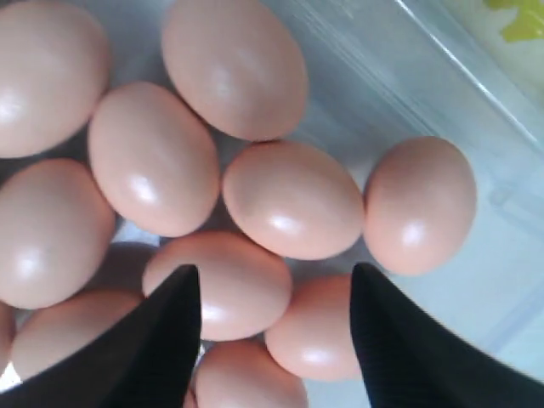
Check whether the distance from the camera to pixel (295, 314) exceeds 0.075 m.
Yes.
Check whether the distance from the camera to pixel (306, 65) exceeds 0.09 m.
Yes.
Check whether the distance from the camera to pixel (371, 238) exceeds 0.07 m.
Yes.
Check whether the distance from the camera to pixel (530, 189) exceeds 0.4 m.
No.
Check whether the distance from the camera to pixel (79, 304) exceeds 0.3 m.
No.
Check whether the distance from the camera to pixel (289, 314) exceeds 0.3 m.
No.
